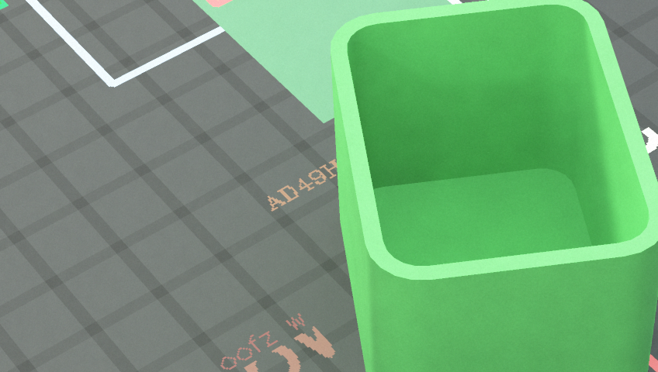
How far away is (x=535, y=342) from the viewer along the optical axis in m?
0.549

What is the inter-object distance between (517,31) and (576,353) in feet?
0.369

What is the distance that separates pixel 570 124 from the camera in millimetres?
633

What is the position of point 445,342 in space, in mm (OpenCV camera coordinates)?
(34, 45, 544)

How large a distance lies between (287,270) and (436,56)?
0.088 m

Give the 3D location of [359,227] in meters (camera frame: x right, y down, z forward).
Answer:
(0.009, 0.012, 0.548)

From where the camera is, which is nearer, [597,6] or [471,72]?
[471,72]

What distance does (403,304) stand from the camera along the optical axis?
0.532 m

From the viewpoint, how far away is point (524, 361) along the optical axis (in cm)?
55.5

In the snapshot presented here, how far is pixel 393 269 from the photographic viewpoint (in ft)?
1.725

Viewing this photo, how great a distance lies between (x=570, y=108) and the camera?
62.8 cm

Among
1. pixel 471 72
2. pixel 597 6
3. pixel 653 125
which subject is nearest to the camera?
pixel 471 72

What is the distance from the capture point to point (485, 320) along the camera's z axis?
539 mm

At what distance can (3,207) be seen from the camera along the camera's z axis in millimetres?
657

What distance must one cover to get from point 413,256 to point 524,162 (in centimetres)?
5.6

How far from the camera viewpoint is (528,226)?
63.6 centimetres

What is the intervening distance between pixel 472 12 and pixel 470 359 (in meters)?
0.116

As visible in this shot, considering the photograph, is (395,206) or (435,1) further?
(435,1)

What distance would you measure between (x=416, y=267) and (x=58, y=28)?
24.7cm

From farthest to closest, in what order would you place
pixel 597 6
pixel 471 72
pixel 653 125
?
pixel 597 6
pixel 653 125
pixel 471 72

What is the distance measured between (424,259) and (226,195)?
0.077m

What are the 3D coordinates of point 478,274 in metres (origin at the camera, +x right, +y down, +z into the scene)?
(0.042, 0.025, 0.523)
